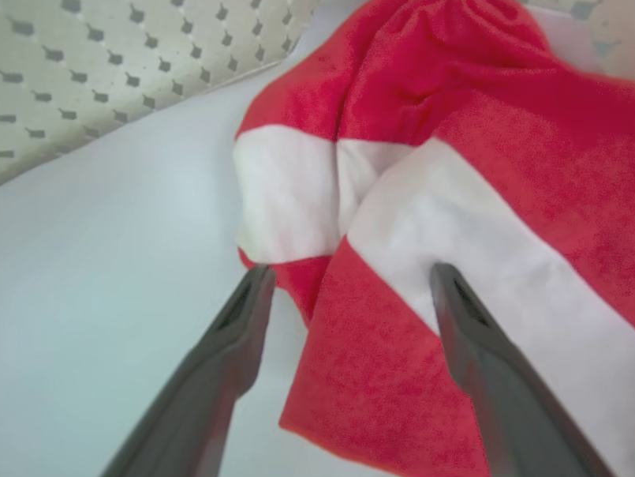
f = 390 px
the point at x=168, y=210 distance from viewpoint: 0.160 m.
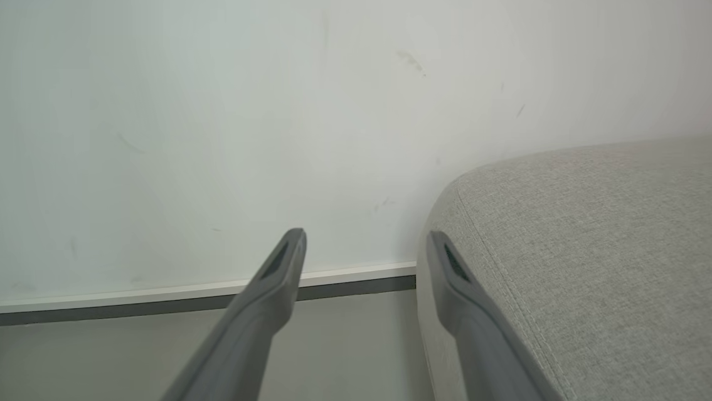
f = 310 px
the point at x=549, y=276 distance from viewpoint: 0.194 m.
